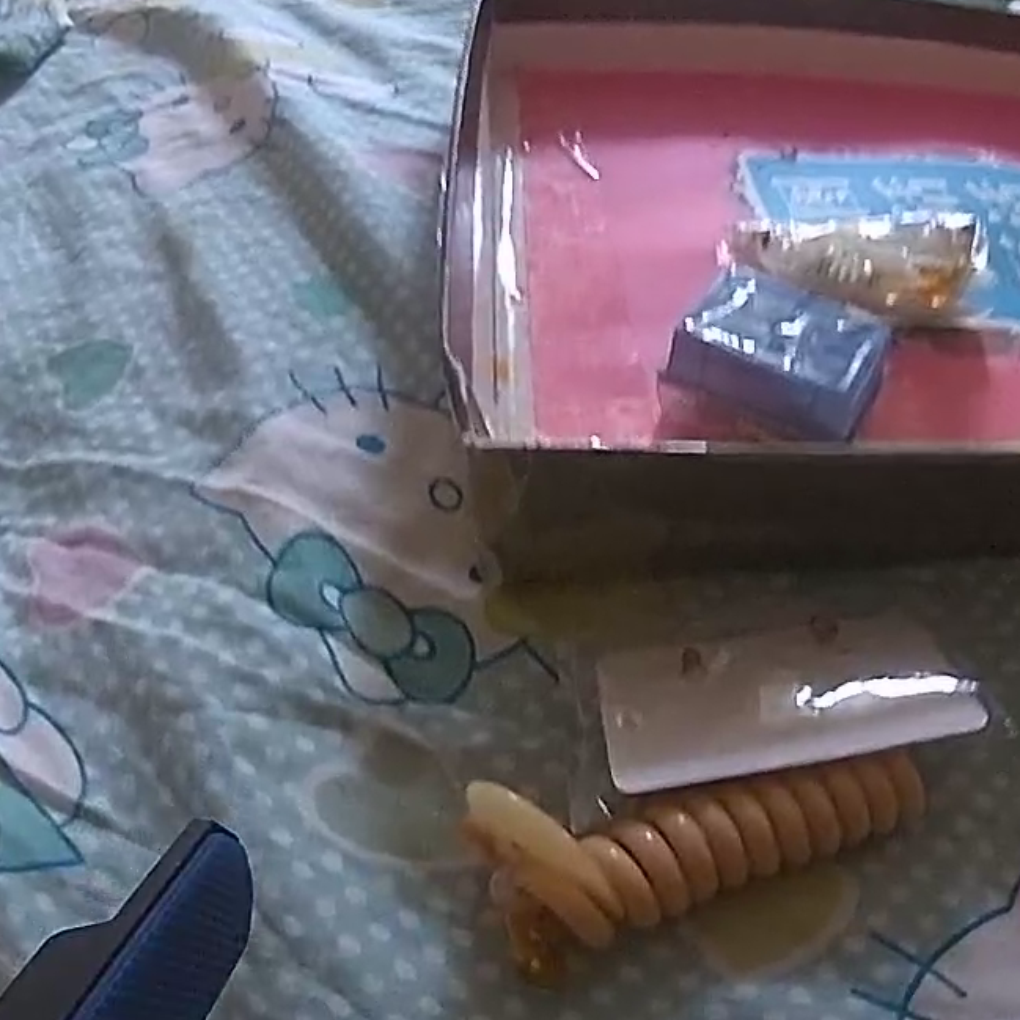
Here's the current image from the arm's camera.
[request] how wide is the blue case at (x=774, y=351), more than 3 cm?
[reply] Yes.
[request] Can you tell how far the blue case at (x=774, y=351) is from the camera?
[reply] 19.3 cm.
